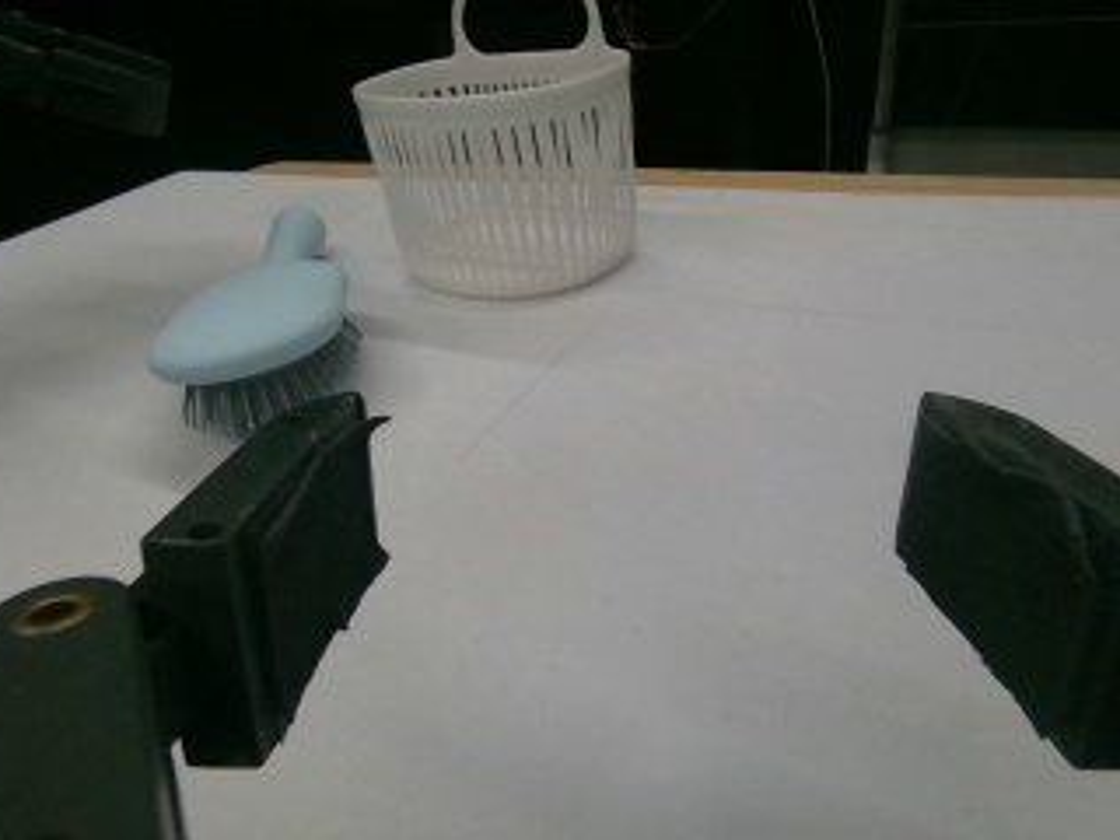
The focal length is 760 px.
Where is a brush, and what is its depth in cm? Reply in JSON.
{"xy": [253, 344], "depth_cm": 25.7}
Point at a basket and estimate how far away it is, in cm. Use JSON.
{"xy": [498, 131], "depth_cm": 31.1}
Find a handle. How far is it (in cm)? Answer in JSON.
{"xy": [596, 43], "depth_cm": 35.0}
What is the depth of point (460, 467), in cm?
25.6
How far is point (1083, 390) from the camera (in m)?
0.25
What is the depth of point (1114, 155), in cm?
142.2
